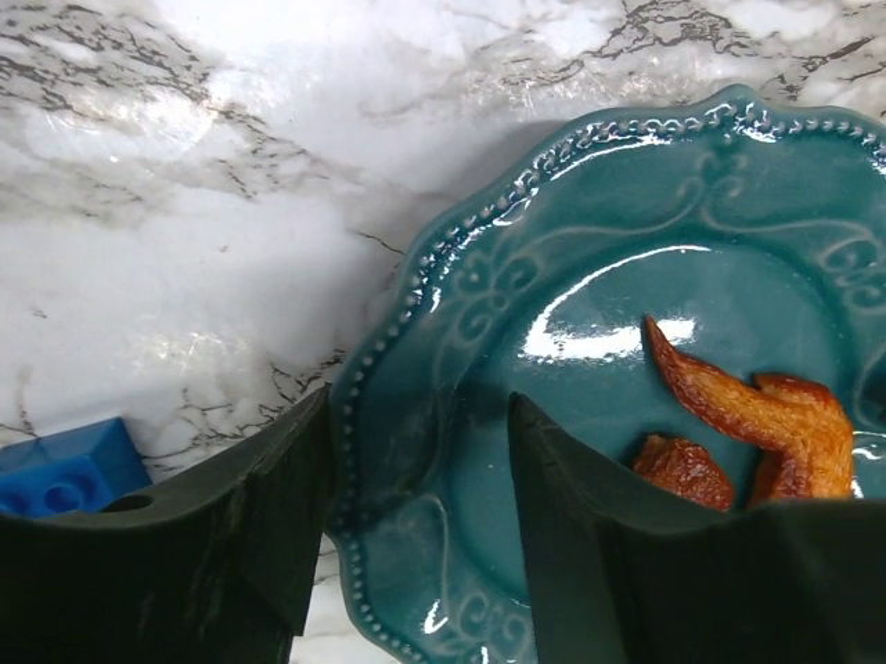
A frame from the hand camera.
1. If the block at pixel (62,472) is dragged toward the food at pixel (748,417), which side of the block at pixel (62,472) leads, right or left?
A. right
B. left
A
2. To shrink the gap between the block at pixel (62,472) and the food at pixel (748,417), which way in the picture should the block at pixel (62,472) be slid, left or right?
A. left
B. right
B
